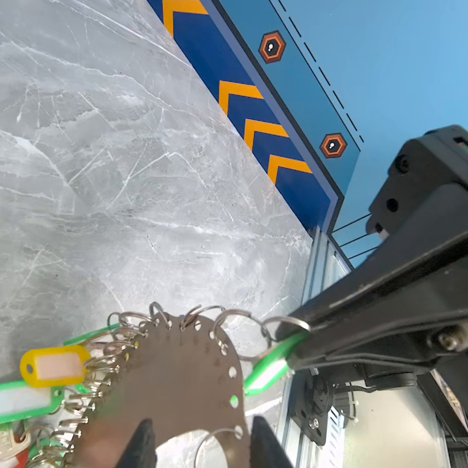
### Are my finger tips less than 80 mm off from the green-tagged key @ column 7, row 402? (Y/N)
N

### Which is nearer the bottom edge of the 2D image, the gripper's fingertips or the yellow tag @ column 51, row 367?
The gripper's fingertips are closer to the bottom edge than the yellow tag @ column 51, row 367.

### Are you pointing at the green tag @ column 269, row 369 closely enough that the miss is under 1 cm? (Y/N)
N

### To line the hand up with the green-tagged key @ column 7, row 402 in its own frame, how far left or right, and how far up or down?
Move the gripper 11.6 cm left and 7.1 cm down.

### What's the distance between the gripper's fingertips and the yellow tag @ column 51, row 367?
The gap is 13.6 cm.

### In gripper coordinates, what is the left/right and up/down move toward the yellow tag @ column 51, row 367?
The alignment correction needed for the yellow tag @ column 51, row 367 in the gripper frame is 9.1 cm left and 5.7 cm down.

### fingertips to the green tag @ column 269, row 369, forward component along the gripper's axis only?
2.4 cm forward.

